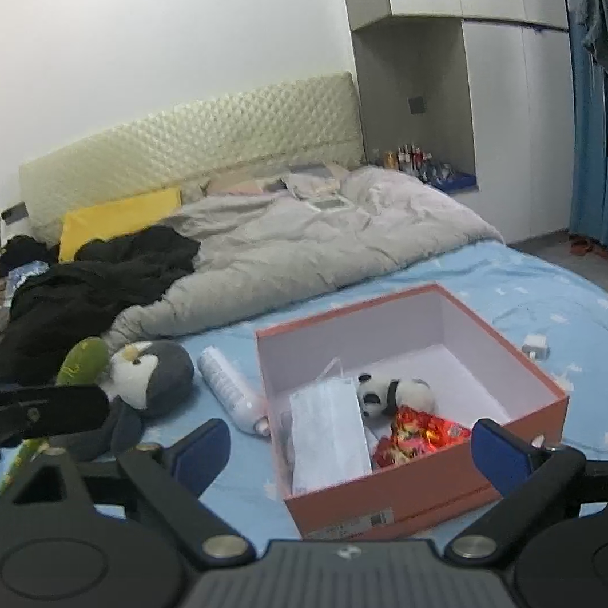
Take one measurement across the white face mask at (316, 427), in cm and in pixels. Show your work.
Real size ~ 9.5 cm
Opposite edges: (290, 433), (362, 418)
Size in pixels = sqrt((362 - 290)**2 + (433 - 418)**2) = 74 px
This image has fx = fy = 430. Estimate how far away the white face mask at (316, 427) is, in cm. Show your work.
Distance = focal length * real size / size in pixels = 430 * 9.5 / 74 = 55.2 cm
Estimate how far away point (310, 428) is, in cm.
52.4
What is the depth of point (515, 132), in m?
1.917
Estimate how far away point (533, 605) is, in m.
0.042
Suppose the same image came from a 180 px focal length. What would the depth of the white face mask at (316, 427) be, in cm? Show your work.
Distance = focal length * real size / size in pixels = 180 * 9.5 / 74 = 23.1 cm
